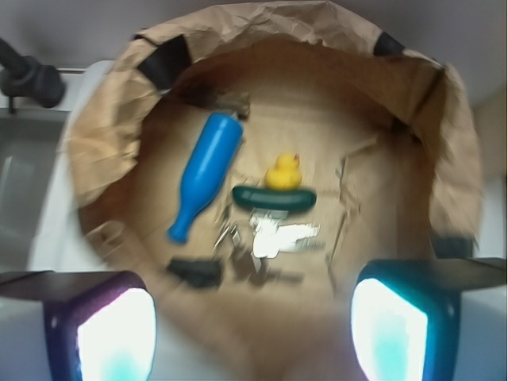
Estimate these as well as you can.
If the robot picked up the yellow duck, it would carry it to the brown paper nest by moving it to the left in the frame.
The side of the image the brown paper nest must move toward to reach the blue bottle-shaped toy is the right.
